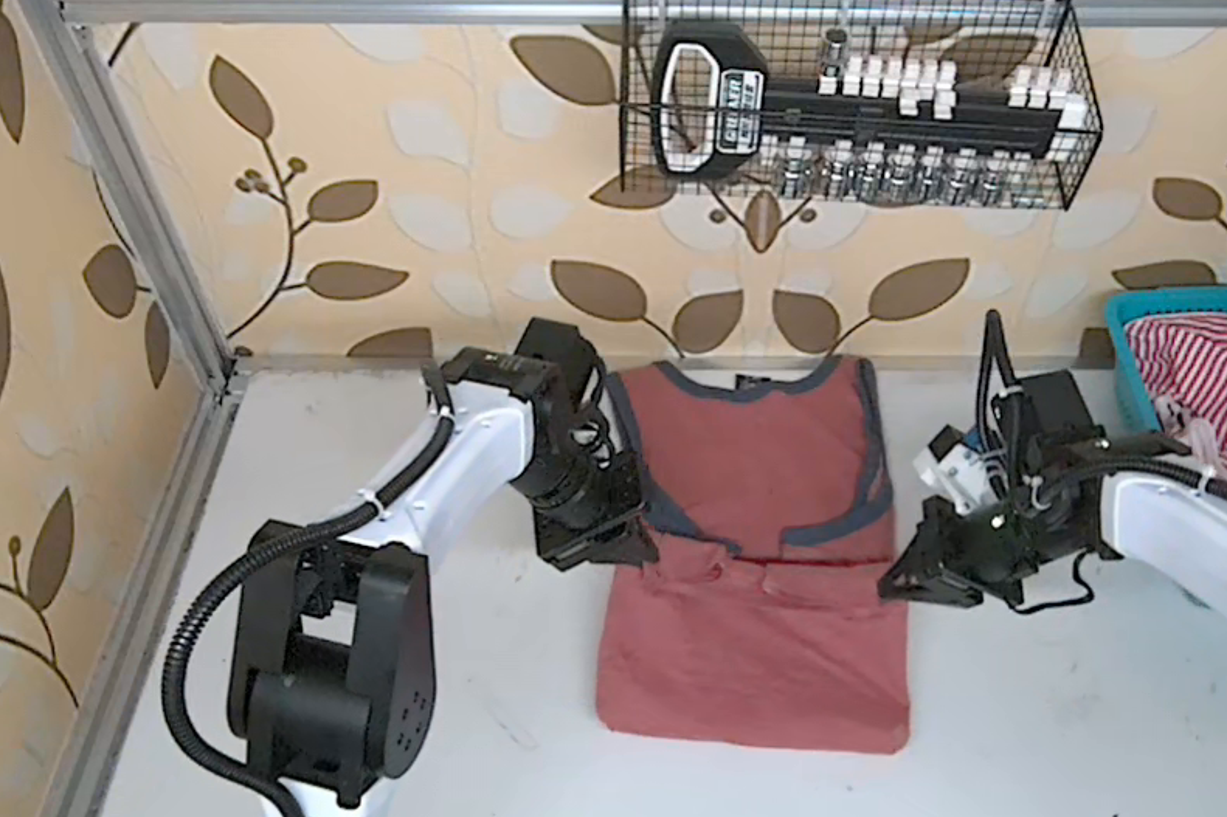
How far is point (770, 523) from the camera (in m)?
1.088
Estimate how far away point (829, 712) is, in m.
0.942
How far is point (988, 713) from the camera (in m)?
0.964
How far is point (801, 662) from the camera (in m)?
0.984
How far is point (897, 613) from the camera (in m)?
0.948
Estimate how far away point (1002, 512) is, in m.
0.846
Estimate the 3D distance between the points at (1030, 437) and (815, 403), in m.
0.406
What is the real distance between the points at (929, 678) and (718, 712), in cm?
19.3
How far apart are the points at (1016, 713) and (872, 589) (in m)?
0.165
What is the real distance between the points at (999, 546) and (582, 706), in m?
0.375
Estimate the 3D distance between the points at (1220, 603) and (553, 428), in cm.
42.4
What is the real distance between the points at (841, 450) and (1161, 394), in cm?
32.2
